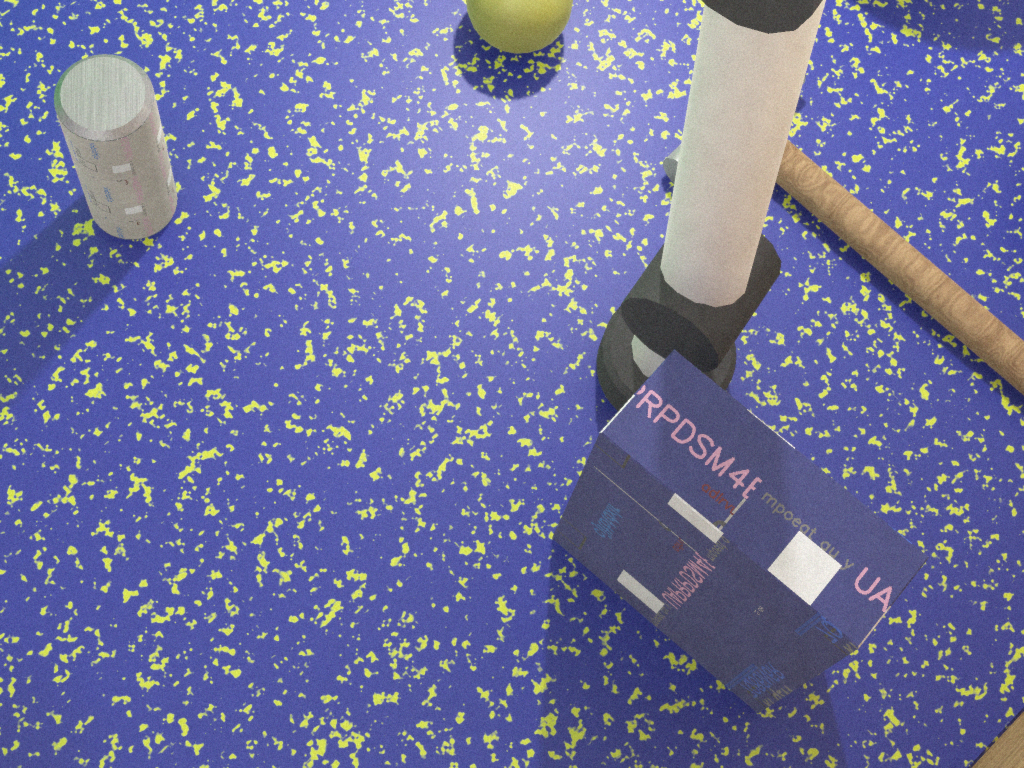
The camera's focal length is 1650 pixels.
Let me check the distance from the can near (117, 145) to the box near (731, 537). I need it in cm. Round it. About 39 centimeters.
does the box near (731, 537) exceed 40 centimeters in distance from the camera Yes
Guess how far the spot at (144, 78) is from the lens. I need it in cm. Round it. It's roughly 89 centimeters from the lens.
